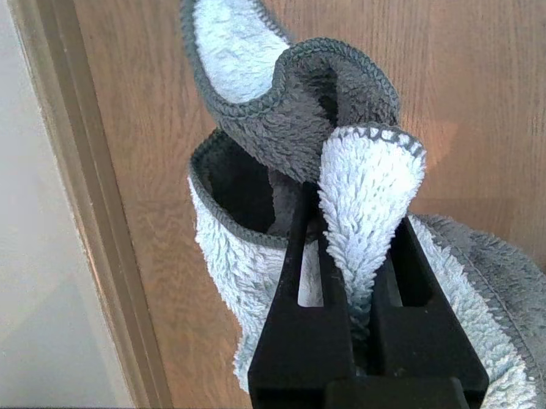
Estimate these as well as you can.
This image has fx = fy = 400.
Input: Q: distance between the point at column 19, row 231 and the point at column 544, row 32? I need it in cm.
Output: Approx. 55.7 cm.
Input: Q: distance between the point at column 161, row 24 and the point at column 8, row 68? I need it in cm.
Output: Approx. 14.4 cm.
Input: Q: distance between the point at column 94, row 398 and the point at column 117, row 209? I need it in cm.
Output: Approx. 23.9 cm.
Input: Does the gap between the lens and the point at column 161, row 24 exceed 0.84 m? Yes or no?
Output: No.
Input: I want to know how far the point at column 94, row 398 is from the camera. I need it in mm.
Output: Approx. 519 mm.
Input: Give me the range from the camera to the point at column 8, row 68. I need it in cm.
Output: Approx. 37.8 cm.
